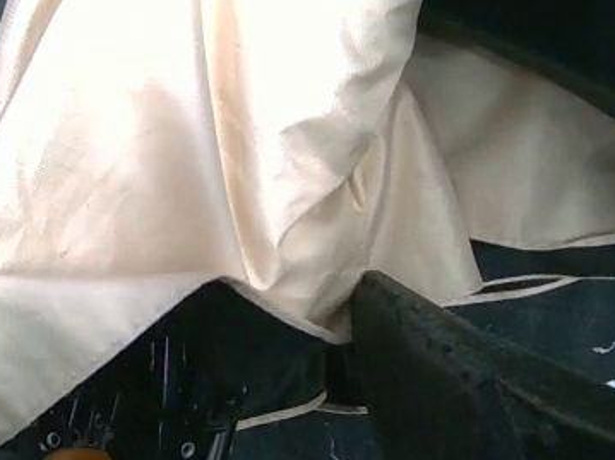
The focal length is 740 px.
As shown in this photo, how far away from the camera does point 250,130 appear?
105 mm

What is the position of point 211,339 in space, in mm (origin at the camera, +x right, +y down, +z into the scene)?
(-17, 19, 127)

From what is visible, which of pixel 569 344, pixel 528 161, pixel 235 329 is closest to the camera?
pixel 235 329

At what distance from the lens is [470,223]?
154 millimetres

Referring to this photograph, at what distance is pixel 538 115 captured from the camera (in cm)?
14.9

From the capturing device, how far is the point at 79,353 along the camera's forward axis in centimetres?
9.9

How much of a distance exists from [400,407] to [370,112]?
5.0cm

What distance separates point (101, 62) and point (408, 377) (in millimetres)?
70

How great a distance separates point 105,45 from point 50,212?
0.079ft

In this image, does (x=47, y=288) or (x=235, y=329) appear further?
(x=235, y=329)

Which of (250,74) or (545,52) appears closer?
(250,74)

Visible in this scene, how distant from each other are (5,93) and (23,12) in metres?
0.012

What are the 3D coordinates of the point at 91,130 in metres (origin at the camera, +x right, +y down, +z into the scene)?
(-0.029, -0.013, 0.097)

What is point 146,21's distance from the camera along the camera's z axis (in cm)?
9.8

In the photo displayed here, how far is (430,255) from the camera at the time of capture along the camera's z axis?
5.86 inches

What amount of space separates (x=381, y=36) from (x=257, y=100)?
0.021 meters

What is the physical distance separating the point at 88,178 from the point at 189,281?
0.020m

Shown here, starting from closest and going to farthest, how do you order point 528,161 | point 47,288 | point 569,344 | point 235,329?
1. point 47,288
2. point 235,329
3. point 528,161
4. point 569,344

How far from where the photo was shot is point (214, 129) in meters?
0.103

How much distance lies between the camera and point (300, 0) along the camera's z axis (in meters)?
0.106

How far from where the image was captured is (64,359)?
9.9cm

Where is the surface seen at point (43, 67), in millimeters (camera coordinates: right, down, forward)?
(-35, -22, 94)

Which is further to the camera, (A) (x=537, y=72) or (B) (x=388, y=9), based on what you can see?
(A) (x=537, y=72)
